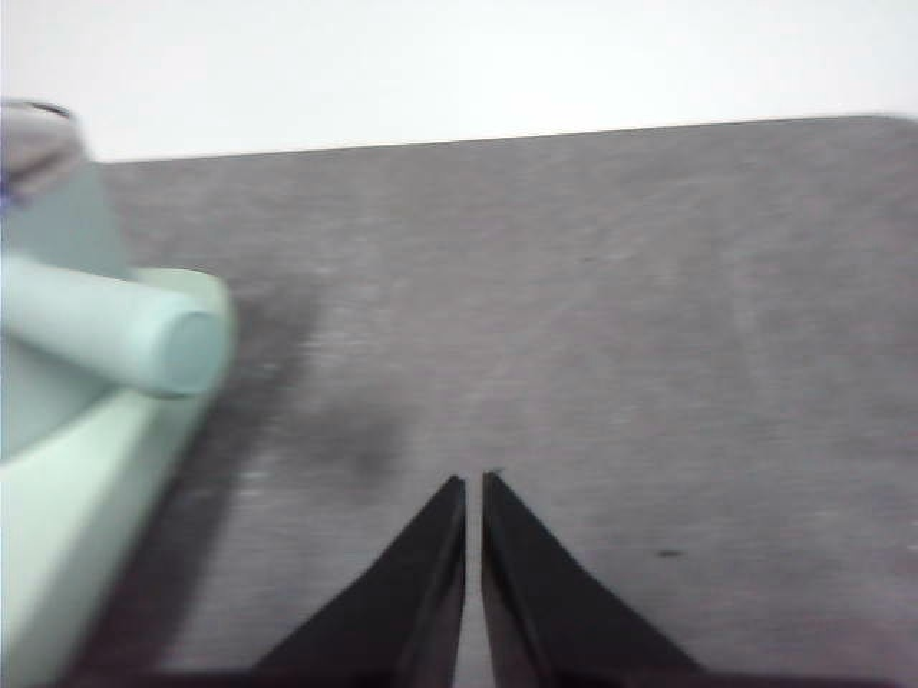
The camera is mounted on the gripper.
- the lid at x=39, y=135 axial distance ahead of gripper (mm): 151
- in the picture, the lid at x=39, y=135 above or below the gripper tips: above
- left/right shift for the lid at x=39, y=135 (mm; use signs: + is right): -162
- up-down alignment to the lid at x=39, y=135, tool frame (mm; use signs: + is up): 57
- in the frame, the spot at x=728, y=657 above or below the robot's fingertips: below
